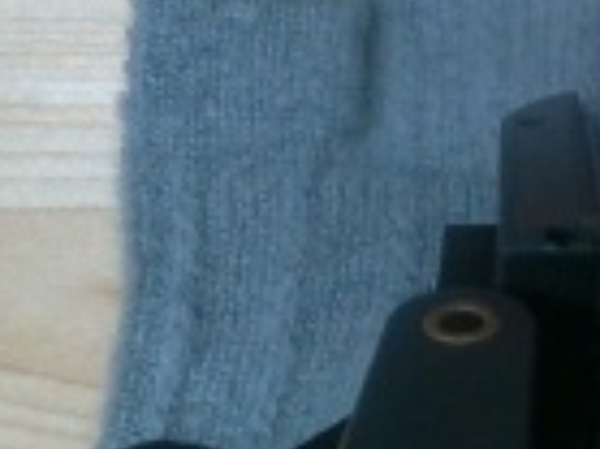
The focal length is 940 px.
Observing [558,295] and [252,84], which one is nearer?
[558,295]

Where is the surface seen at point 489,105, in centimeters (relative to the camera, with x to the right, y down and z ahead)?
(2.0, -1.2, 9.6)

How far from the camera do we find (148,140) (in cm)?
13.9

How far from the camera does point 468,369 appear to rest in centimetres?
6.5

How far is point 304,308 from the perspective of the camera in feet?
0.320

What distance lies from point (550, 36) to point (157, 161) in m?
0.059

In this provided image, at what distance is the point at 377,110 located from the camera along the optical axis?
0.099m

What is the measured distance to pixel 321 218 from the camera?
98 millimetres

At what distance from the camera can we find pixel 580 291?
72 millimetres

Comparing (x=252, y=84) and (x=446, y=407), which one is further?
(x=252, y=84)

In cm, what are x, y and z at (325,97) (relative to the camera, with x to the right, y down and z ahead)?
(0.3, -1.3, 9.9)

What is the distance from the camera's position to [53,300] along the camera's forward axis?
0.458 ft

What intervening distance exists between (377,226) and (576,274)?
29 millimetres

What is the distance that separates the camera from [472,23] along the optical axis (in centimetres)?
9.8

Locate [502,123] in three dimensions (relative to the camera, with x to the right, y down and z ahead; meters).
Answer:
(0.020, -0.010, 0.091)

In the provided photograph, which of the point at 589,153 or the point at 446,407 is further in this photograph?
the point at 589,153

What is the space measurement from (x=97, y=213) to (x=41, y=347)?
0.063 ft

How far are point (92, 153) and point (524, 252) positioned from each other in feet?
0.289

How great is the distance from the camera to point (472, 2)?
0.098 metres

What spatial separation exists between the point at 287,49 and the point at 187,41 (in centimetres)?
2.0
